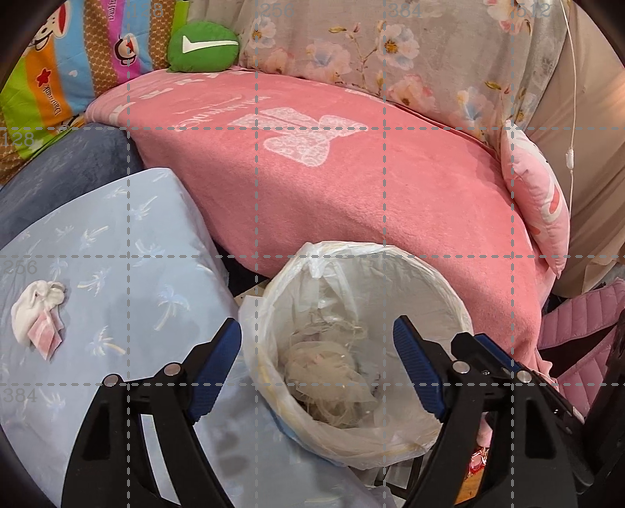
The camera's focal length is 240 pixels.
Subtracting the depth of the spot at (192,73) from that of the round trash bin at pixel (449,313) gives -41.1 centimetres.
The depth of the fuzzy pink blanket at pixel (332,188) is 32.2 centimetres.
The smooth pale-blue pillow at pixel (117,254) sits 22.7 centimetres from the camera.
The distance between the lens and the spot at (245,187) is 36.3 centimetres.
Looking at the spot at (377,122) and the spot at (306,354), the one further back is the spot at (377,122).
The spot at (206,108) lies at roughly 43.6 centimetres from the camera.
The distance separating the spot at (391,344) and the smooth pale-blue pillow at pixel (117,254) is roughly 43.8 centimetres.
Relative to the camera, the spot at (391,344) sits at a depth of 38.1 centimetres.
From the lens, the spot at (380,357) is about 38.3 centimetres away.
